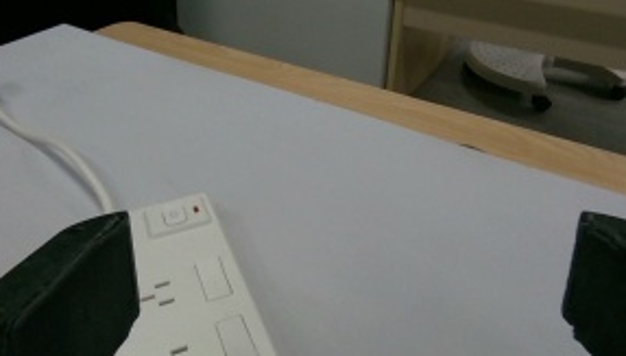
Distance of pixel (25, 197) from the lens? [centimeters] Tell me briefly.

Relative to the camera, pixel (25, 197) sits at a depth of 34.6 cm.

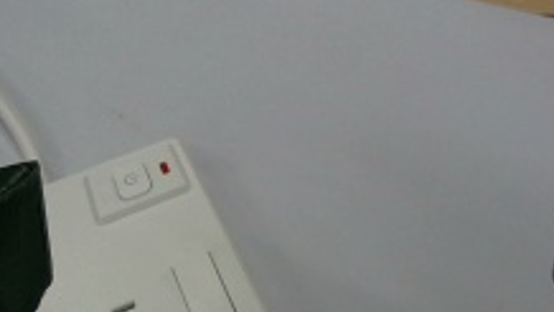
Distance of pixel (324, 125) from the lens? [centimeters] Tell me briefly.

Relative to the camera, pixel (324, 125) sits at a depth of 26.6 cm.

